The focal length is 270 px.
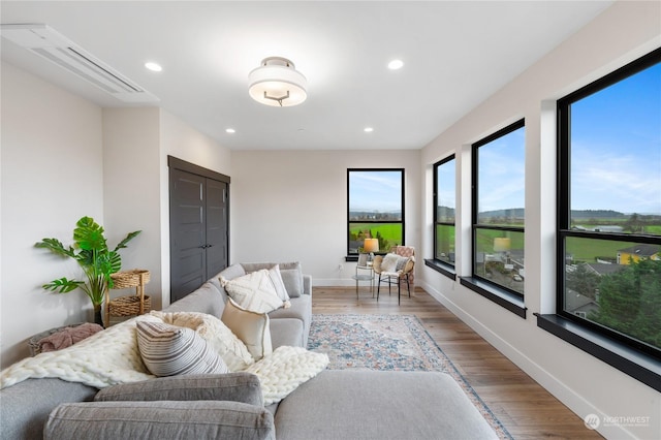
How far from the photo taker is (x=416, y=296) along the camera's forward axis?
4.52 m

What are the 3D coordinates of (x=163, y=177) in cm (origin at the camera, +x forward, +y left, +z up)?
(319, 199, 51)

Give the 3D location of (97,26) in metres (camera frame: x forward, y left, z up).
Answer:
(1.80, 1.57, 1.30)

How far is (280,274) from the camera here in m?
2.94

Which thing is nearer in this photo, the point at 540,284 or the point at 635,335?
the point at 635,335

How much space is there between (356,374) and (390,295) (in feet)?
10.4

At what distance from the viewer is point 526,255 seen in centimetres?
239

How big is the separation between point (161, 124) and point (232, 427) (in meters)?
3.38

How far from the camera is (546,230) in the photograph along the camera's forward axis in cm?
219

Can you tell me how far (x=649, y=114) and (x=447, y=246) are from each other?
3.07 meters

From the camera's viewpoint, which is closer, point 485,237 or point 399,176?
point 485,237

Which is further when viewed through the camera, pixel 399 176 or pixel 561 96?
pixel 399 176

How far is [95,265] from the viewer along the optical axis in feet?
8.81

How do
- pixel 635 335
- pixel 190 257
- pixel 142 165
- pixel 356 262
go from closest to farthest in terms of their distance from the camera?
pixel 635 335 < pixel 142 165 < pixel 190 257 < pixel 356 262

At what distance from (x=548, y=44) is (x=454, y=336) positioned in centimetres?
282

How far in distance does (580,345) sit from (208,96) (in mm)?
3856

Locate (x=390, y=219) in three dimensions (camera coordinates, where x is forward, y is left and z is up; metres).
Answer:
(5.37, -1.21, 0.01)

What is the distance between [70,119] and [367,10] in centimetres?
309

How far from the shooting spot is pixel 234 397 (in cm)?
100

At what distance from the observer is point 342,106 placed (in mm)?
3127

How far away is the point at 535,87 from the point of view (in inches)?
88.4

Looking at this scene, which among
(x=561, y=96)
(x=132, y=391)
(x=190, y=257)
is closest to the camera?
(x=132, y=391)

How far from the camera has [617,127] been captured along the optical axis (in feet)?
5.88
